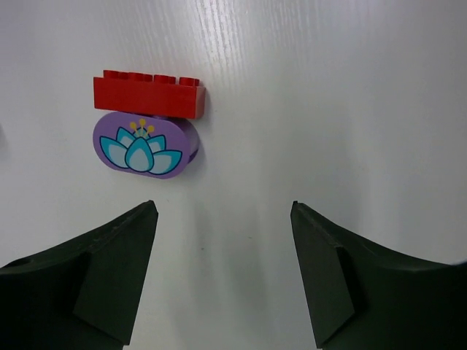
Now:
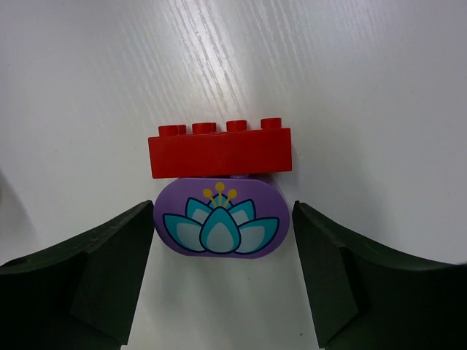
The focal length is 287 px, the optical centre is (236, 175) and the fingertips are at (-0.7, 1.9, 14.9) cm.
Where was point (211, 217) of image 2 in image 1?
[134, 144]
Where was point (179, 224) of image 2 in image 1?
[110, 145]
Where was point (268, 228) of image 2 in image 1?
[173, 158]
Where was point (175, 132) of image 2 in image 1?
[116, 76]
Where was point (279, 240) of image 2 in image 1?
[181, 168]
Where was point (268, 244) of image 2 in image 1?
[173, 170]
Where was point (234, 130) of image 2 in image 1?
[157, 82]
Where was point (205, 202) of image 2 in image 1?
[131, 132]
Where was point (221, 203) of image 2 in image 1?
[142, 134]
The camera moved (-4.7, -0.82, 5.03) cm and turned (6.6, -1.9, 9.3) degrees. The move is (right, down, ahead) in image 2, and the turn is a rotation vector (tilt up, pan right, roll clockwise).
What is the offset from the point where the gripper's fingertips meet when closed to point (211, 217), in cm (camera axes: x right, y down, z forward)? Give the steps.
In image 1: (134, 144)
Lens distortion: small
Corrected for the turn = (134, 144) rotated by (-6.6, 1.9, -9.3) degrees = (144, 193)
Disparity in x = 144 − 211 = -67 px
Pixels from centre = 144 − 236 = -92 px
Depth = (focal length × move right − pixels from centre × move ahead) ÷ disparity = (287 × (-4.7) − (-92) × 5.03) ÷ (-67) = (-1348.9 − (-462.76)) ÷ (-67) = -886.14 ÷ (-67) = 13.2 cm
Right of the camera = (x − centre x) × depth ÷ focal length = (211 − 236) × 13.2 ÷ 287 = -1.1 cm
Down from the camera = (y − centre y) × depth ÷ focal length = (217 − 175) × 13.2 ÷ 287 = 1.9 cm
From the fingertips = (right, down, depth) − fingertips = (-1.1, 1.9, 13.2) − (-0.7, 1.9, 14.9) = (-0.4, 0.0, -1.7) cm
If I closed now, would that point be between the fingertips? maybe
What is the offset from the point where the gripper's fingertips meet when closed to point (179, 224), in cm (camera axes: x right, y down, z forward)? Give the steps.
In image 1: (110, 145)
Lens distortion: small
Corrected for the turn = (110, 145) rotated by (-6.6, 1.9, -9.3) degrees = (121, 198)
Disparity in x = 121 − 179 = -58 px
Pixels from centre = 121 − 236 = -115 px
Depth = (focal length × move right − pixels from centre × move ahead) ÷ disparity = (287 × (-4.7) − (-115) × 5.03) ÷ (-58) = (-1348.9 − (-578.45)) ÷ (-58) = -770.45 ÷ (-58) = 13.3 cm
Right of the camera = (x − centre x) × depth ÷ focal length = (179 − 236) × 13.3 ÷ 287 = -2.6 cm
Down from the camera = (y − centre y) × depth ÷ focal length = (224 − 175) × 13.3 ÷ 287 = 2.3 cm
From the fingertips = (right, down, depth) − fingertips = (-2.6, 2.3, 13.3) − (-0.7, 1.9, 14.9) = (-1.9, 0.4, -1.6) cm
If I closed now, would that point be between the fingertips? yes
